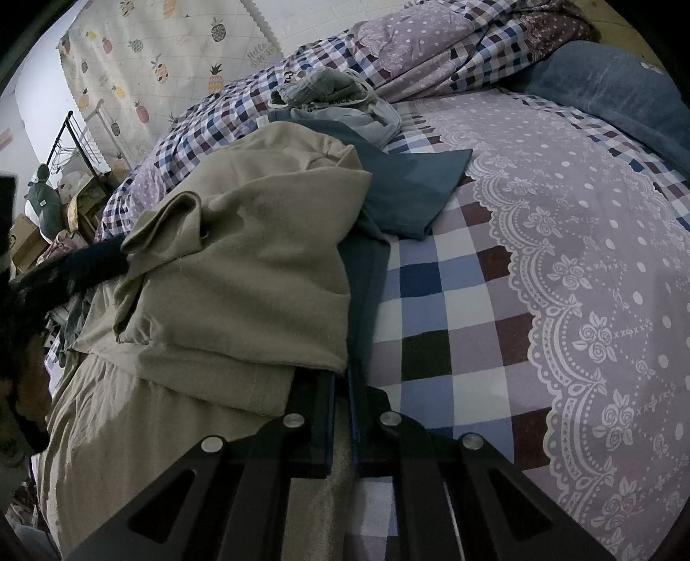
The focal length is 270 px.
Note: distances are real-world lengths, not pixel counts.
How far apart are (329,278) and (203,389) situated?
9.1 cm

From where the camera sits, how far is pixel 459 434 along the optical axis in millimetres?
88

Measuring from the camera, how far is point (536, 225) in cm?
13.2

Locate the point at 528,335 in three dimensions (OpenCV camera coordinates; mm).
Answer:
(86, 17, 99)

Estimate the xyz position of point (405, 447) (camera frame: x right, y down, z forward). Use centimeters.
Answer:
(1.8, 4.2, 6.5)

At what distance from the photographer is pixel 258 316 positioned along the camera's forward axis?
0.12m

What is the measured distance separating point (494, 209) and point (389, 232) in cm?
7.9

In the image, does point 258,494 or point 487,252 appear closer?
point 258,494

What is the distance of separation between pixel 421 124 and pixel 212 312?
1.266 ft

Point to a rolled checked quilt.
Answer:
(453,52)

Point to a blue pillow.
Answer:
(613, 86)

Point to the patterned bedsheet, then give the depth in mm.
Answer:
[561,281], 105 mm

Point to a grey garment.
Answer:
[337,99]

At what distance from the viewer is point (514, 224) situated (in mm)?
140

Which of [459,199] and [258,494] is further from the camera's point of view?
[459,199]

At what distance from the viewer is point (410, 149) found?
25.2cm

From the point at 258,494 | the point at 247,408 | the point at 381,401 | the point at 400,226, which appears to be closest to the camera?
the point at 258,494

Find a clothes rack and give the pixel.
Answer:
[73,143]

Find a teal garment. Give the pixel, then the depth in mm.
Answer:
[410, 194], 194 mm

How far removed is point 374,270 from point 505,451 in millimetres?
123

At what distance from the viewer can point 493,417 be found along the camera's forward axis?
86mm

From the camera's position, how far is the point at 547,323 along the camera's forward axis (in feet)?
0.32

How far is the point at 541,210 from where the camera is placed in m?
0.14
